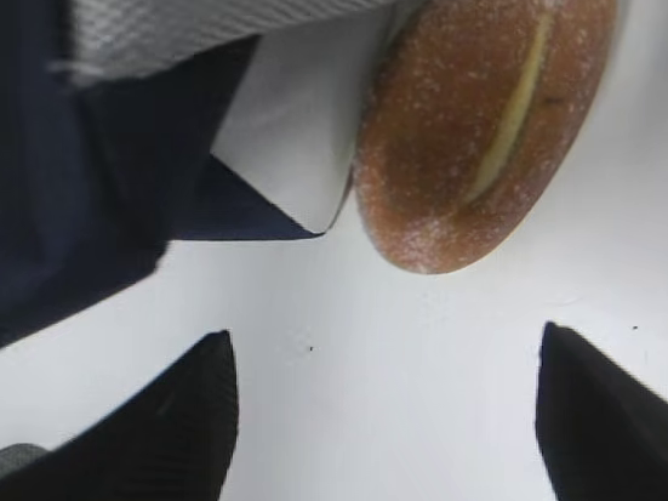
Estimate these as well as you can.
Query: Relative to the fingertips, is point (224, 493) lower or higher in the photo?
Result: Lower.
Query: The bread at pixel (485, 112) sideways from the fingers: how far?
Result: 1.2 inches right.
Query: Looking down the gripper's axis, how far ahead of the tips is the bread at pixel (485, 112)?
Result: Roughly 2.8 inches.
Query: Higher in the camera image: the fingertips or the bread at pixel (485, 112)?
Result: The bread at pixel (485, 112).
